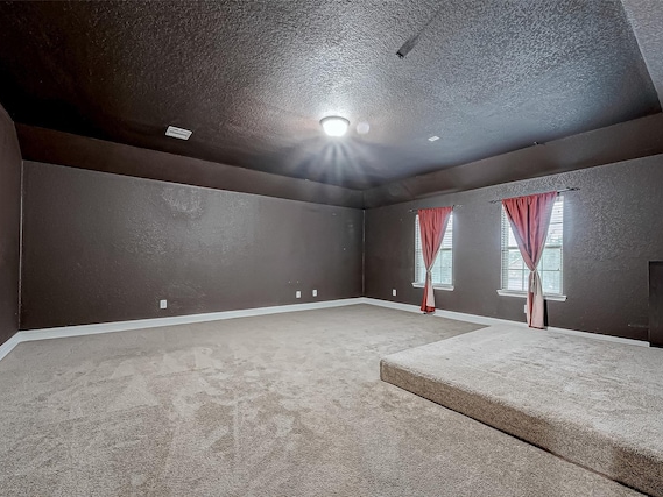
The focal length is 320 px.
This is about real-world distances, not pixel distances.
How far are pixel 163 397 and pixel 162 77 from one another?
8.52 ft

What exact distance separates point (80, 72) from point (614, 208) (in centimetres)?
580

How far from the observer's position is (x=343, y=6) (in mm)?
1939

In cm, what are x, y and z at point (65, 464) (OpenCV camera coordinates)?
(-138, 113, 173)

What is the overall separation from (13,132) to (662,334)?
7.54 metres

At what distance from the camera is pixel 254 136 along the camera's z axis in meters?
4.07

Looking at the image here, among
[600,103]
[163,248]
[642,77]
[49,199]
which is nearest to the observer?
[642,77]

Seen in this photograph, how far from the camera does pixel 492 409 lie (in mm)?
2075

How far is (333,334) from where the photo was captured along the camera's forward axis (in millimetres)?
4516

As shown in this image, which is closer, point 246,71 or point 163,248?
point 246,71

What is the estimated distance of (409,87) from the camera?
2.87 m

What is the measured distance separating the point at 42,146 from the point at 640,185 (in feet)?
23.8

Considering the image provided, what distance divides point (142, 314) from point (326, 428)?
4.11 m

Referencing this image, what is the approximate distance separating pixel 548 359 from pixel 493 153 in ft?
9.40

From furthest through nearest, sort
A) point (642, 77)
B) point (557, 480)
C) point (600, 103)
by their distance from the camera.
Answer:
point (600, 103), point (642, 77), point (557, 480)

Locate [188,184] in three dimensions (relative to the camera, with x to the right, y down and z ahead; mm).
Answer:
(-2367, -1063, 5441)

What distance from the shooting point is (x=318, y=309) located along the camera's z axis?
679cm

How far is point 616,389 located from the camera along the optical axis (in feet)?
7.26

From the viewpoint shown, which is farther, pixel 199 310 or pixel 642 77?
pixel 199 310

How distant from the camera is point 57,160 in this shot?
172 inches

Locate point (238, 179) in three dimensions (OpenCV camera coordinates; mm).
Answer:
(-1593, -1183, 5619)

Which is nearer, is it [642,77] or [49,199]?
[642,77]

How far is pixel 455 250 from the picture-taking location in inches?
227
